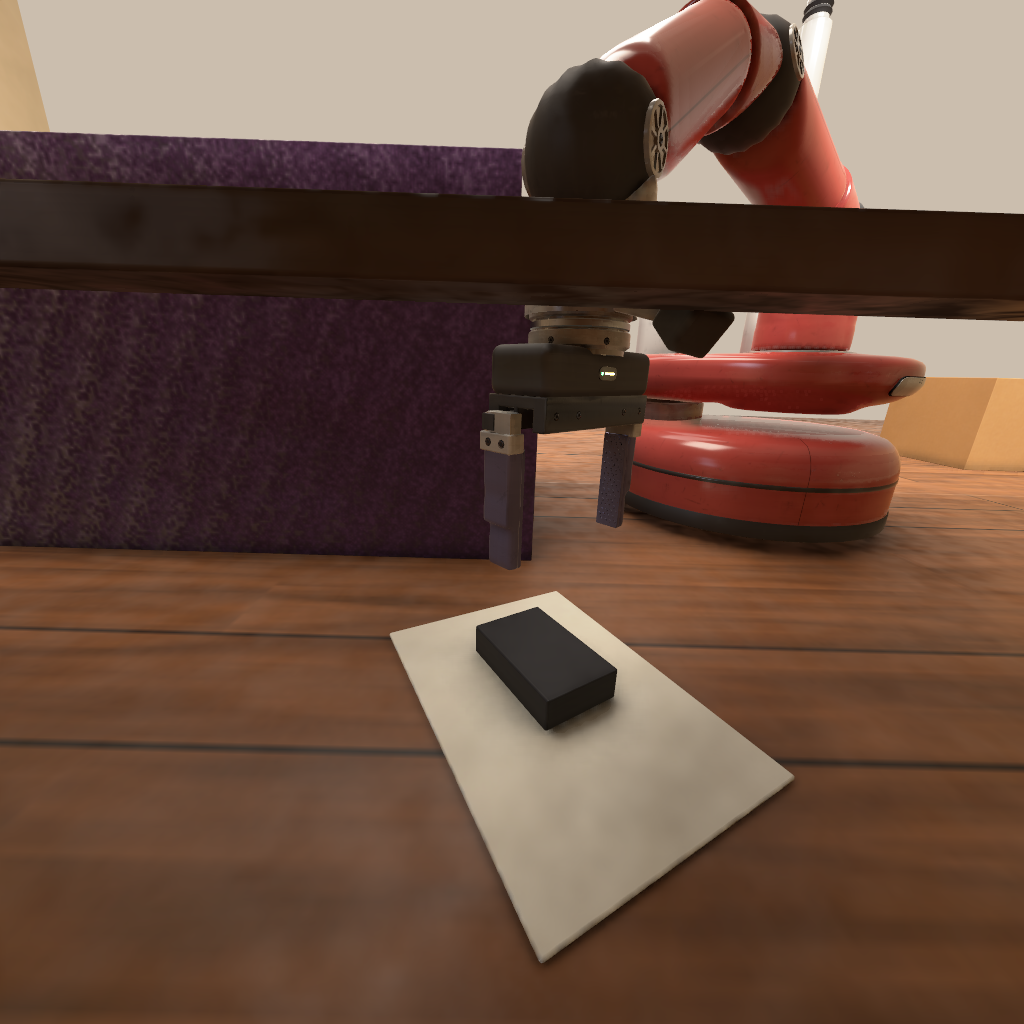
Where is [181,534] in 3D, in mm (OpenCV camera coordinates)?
(-456, 31, 588)

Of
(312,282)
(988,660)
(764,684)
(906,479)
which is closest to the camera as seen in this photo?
(312,282)

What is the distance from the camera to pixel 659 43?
9.40 inches

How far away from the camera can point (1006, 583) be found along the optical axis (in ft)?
1.896

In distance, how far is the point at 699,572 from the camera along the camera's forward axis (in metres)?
0.582

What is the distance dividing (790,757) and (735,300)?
30.9 cm

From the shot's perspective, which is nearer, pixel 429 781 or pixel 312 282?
pixel 312 282

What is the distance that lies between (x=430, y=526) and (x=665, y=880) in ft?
1.454

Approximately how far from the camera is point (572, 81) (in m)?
0.209

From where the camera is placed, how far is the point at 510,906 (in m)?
0.211

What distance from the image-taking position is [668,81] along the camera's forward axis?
0.229 meters

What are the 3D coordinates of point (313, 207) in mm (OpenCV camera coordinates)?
(-63, -97, 135)

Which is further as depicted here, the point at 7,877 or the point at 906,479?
the point at 906,479

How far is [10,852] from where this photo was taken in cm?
22.8

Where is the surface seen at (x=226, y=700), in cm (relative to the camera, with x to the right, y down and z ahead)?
(-22.4, 14.8, 33.5)

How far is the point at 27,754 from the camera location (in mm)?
284

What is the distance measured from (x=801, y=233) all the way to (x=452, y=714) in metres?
0.336

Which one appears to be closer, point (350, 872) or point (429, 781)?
point (350, 872)

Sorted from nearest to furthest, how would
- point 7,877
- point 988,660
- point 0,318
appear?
point 7,877 → point 988,660 → point 0,318

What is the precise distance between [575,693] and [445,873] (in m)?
0.135

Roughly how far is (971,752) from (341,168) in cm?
78.9

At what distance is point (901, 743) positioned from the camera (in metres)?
0.315

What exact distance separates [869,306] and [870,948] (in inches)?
11.33
